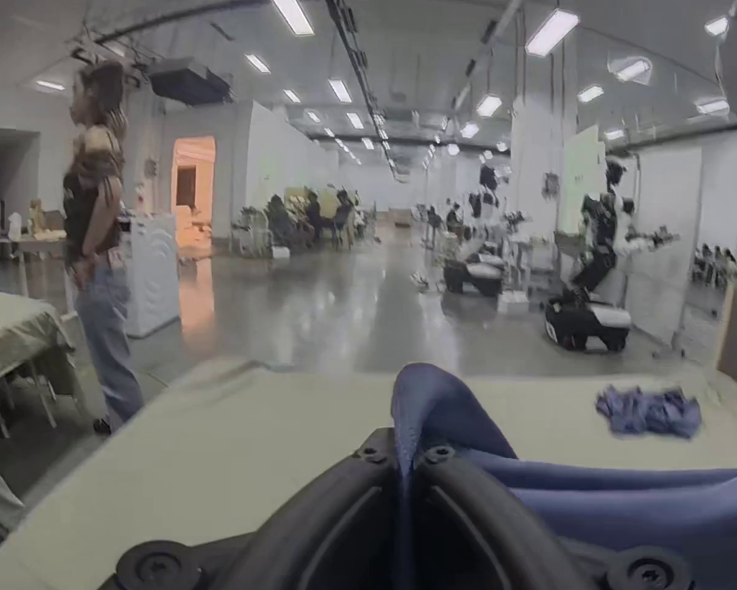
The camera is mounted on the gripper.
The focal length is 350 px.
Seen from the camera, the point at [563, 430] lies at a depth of 0.74m.
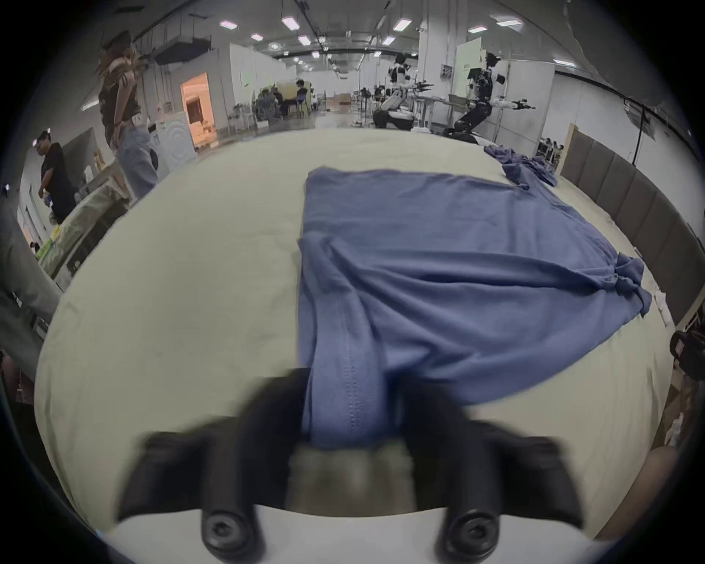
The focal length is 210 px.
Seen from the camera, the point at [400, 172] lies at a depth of 0.30m.
